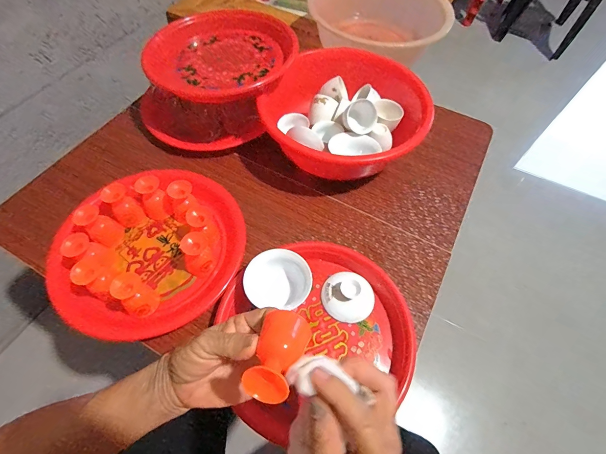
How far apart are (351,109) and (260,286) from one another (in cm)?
32.9

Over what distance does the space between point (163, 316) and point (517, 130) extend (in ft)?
7.788

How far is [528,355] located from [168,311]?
89.4cm

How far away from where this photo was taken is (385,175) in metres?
0.558

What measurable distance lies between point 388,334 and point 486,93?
1.989 metres

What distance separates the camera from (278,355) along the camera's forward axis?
244 millimetres

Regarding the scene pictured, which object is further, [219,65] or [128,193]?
[219,65]

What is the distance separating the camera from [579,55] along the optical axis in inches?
72.75

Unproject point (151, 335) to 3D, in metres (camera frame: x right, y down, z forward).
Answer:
(-0.184, 0.132, 0.391)

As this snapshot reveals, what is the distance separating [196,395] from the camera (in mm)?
281

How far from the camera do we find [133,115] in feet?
2.034

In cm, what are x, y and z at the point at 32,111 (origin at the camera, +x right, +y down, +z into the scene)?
(-61.6, -26.4, 73.2)

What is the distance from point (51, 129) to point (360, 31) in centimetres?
81.5

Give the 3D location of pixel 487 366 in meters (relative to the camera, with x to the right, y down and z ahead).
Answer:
(0.512, 0.386, 0.891)

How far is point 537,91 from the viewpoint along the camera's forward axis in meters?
1.897

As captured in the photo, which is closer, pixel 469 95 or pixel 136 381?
pixel 136 381

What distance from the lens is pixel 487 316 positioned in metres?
0.962

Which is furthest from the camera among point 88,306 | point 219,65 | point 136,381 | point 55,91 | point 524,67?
point 524,67

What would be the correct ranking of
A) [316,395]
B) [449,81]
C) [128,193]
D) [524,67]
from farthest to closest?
[449,81] → [524,67] → [128,193] → [316,395]

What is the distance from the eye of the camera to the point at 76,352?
40.78 inches

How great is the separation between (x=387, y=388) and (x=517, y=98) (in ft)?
7.312

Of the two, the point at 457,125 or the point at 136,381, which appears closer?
the point at 136,381

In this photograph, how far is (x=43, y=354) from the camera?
0.975 metres
